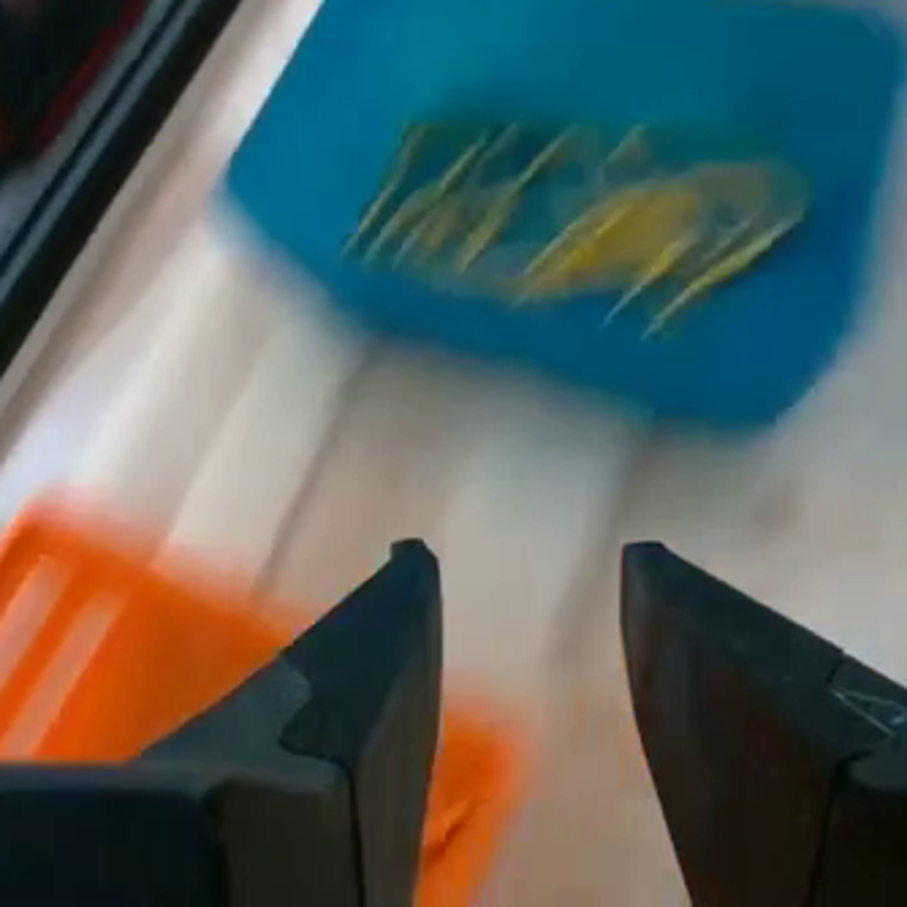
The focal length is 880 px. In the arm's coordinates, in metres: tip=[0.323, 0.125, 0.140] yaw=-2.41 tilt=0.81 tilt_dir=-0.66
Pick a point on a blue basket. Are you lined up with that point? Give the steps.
Blue basket: pixel (441, 39)
Going straight down, the gripper lands at: (591, 725)
Error right in the image ≈ -0.037 m
Error up in the image ≈ 0.237 m
Image right, in the arm's axes = (cos(yaw), sin(yaw)) = (cos(-2.41), sin(-2.41)) = (-0.744, -0.668)
Image up, in the arm's axes = (-sin(yaw), cos(yaw)) = (0.668, -0.744)
Move = error right * image right + error up * image up = -0.037 * (-0.744, -0.668) + 0.237 * (0.668, -0.744) = (0.186, -0.152) m
Goal = tip + move = (0.323, 0.125) + (0.186, -0.152) = (0.509, -0.027) m
Distance to move = sqrt(0.186^2 + (-0.152)^2) = 0.240 m
Lined up (within 0.02 m)? 0.240 >= 0.02, so no
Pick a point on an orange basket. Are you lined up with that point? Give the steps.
Orange basket: pixel (99, 644)
Going straight down, the gripper lands at: (591, 725)
Error right in the image ≈ -0.149 m
Error up in the image ≈ 0.026 m
Image right, in the arm's axes = (cos(yaw), sin(yaw)) = (cos(-2.41), sin(-2.41)) = (-0.744, -0.668)
Image up, in the arm's axes = (-sin(yaw), cos(yaw)) = (0.668, -0.744)
Move = error right * image right + error up * image up = -0.149 * (-0.744, -0.668) + 0.026 * (0.668, -0.744) = (0.128, 0.080) m
Goal = tip + move = (0.323, 0.125) + (0.128, 0.080) = (0.451, 0.205) m
Distance to move = sqrt(0.128^2 + 0.080^2) = 0.151 m
Lined up (within 0.02 m)? 0.151 >= 0.02, so no
